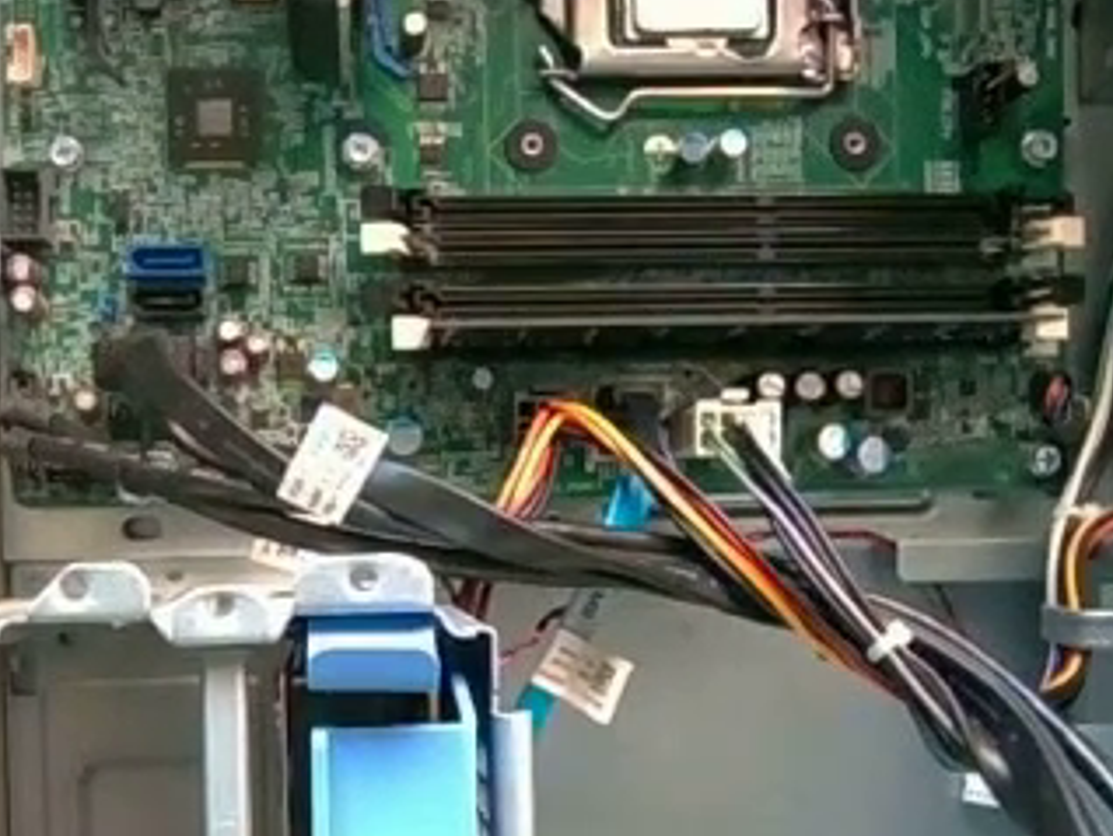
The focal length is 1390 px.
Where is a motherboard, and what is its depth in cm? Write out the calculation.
Pixel: (474, 68)
Edges: (1, 111), (1062, 111)
Size in the image = 1062 - 1 = 1061 px
Real size ≈ 24.3 cm
Depth = focal length × real size / size in the image = 1390 × 24.3 / 1061 = 31.8 cm
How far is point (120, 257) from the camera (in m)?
0.309
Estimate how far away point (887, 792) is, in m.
0.342
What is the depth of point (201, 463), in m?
0.261
